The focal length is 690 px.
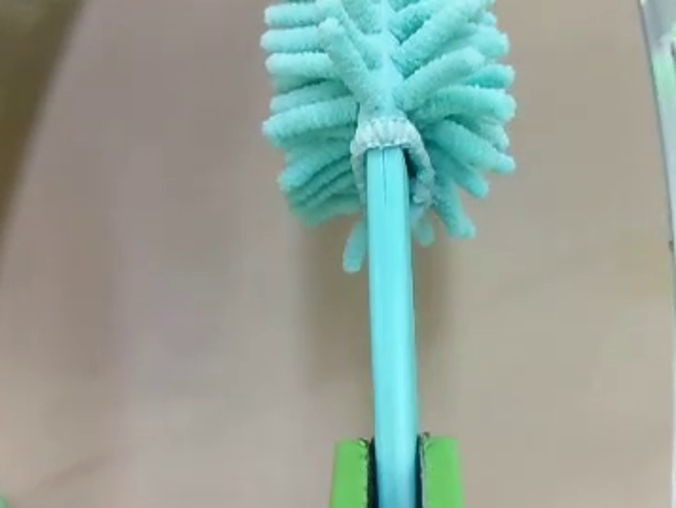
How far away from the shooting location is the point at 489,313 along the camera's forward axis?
1.233ft

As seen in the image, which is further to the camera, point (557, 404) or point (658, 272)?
point (658, 272)

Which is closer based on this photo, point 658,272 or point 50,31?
point 658,272

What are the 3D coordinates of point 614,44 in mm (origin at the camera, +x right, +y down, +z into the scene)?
(196, -151, 450)

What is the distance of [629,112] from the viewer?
42.8cm

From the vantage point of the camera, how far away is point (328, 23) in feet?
0.52

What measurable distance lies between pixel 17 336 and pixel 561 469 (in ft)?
1.03

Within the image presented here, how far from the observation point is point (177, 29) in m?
0.45

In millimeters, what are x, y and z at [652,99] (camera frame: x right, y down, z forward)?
(215, -108, 433)

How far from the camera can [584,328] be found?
37.2 centimetres

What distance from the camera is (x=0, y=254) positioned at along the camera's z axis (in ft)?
1.27

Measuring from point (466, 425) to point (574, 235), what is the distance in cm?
13.1

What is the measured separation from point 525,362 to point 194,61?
282mm

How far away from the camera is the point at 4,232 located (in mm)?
394

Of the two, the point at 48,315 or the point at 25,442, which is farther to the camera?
the point at 48,315

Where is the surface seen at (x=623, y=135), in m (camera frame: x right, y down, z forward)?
(0.186, -0.079, 0.421)

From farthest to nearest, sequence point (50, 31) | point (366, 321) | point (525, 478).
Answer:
point (50, 31) > point (366, 321) > point (525, 478)

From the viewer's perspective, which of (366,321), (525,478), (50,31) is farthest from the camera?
(50,31)

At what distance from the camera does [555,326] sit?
373mm

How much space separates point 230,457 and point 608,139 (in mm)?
303

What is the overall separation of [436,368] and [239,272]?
121 mm

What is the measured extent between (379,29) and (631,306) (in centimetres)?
28.2

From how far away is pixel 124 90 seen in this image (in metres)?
0.43
